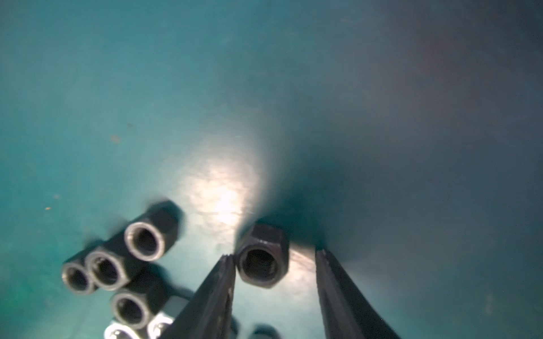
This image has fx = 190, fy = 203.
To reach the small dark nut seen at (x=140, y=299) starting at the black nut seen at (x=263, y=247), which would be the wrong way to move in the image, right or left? right
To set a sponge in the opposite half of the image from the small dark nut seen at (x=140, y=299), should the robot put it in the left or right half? right
